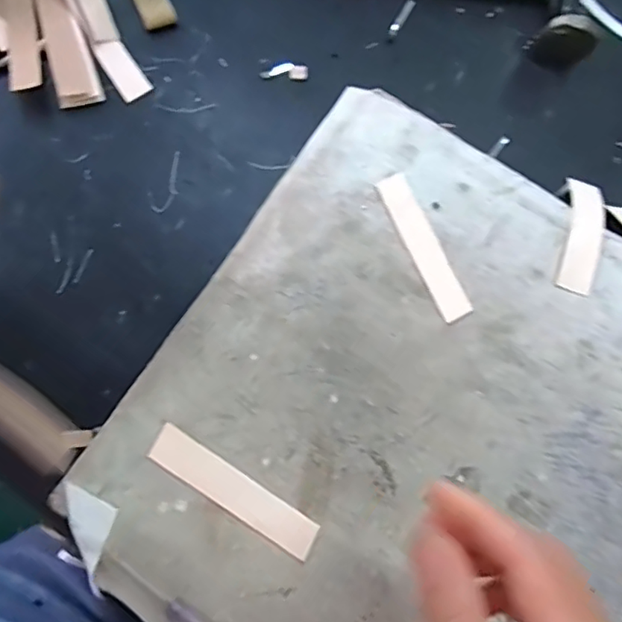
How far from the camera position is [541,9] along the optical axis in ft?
1.386

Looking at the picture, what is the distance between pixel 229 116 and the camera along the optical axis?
1.232 feet

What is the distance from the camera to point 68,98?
13.92 inches

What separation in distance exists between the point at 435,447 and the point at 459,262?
0.103 m

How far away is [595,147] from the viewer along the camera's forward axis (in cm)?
39.7

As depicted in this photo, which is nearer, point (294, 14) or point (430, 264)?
point (430, 264)

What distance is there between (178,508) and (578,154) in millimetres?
334

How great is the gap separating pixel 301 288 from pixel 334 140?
0.096 m

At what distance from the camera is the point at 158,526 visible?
10.98 inches

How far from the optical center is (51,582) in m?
0.413

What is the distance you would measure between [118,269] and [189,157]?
8.6cm

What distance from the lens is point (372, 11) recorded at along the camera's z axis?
409 mm

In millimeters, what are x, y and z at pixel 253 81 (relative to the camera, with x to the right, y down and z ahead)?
(-39, -155, 383)

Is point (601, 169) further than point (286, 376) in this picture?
Yes

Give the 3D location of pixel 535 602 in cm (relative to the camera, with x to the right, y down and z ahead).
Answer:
(7.1, 9.2, 19.5)

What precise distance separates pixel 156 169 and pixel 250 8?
14.6 centimetres

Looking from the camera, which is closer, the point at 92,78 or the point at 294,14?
the point at 92,78

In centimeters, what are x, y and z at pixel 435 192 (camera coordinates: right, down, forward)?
(7.3, -7.0, 34.2)

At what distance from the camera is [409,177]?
1.121ft

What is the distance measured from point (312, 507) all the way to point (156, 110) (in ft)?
0.849

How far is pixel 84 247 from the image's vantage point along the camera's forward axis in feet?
1.099

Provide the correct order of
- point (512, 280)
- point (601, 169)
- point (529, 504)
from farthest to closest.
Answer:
point (601, 169), point (512, 280), point (529, 504)

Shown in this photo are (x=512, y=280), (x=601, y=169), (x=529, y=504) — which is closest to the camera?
(x=529, y=504)
